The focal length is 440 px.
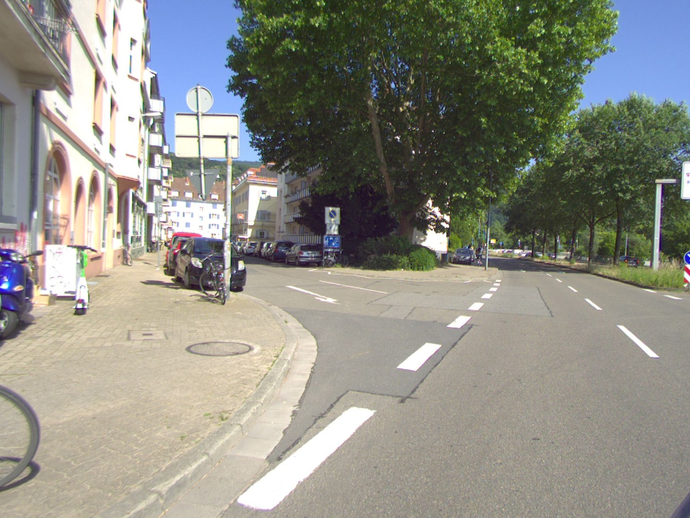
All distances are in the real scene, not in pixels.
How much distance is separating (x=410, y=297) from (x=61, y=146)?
9.72 metres

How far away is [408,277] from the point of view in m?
21.6

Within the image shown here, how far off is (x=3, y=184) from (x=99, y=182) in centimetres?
882

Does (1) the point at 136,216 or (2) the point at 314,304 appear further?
(1) the point at 136,216

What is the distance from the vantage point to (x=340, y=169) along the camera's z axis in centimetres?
2777

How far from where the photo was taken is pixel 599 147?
3036 cm

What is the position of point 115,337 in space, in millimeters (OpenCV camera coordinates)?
(-3198, 1057, 6317)

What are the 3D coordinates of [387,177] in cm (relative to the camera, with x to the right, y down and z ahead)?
(263, -482, 2725)

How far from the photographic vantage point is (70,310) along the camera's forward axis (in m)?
8.37

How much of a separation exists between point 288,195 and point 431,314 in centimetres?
5397

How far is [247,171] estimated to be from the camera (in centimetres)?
7954

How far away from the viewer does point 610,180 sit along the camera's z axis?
99.7ft

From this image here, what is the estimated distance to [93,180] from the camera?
51.7 ft

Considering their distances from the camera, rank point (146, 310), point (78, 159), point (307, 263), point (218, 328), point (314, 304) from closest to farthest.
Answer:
1. point (218, 328)
2. point (146, 310)
3. point (314, 304)
4. point (78, 159)
5. point (307, 263)

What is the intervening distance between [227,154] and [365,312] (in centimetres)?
489

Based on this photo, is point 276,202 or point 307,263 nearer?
point 307,263

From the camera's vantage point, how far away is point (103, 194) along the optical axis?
1681cm

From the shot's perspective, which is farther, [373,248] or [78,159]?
[373,248]

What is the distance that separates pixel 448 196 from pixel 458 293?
9.89m

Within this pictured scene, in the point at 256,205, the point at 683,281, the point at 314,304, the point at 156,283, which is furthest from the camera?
the point at 256,205

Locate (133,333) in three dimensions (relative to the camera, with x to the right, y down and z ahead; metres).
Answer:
(-3.07, 1.04, 6.59)

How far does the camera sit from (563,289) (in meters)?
17.2

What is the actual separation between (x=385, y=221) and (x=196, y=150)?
2206 centimetres
